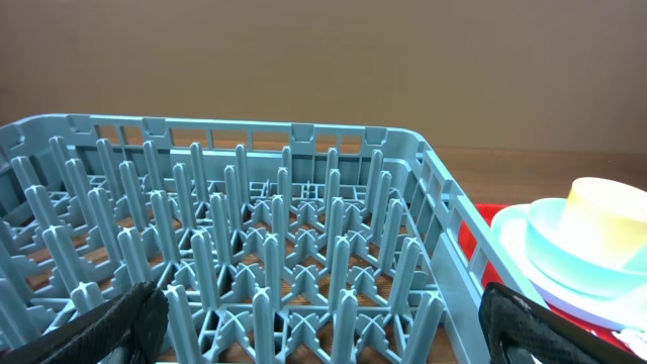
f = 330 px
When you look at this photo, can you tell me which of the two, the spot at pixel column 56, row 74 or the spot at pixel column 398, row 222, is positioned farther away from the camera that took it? spot at pixel column 56, row 74
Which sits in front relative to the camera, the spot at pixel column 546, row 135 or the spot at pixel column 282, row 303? spot at pixel column 282, row 303
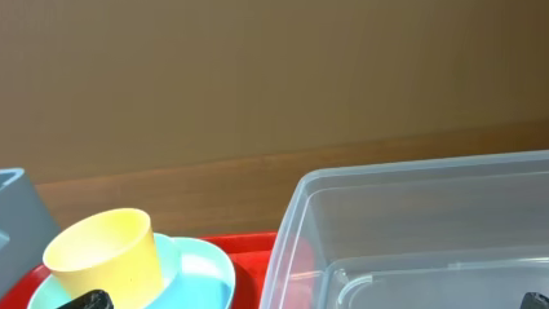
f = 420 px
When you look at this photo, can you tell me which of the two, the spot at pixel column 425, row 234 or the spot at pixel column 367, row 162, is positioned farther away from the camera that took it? spot at pixel column 367, row 162
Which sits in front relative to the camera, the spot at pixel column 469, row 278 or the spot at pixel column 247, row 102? spot at pixel column 469, row 278
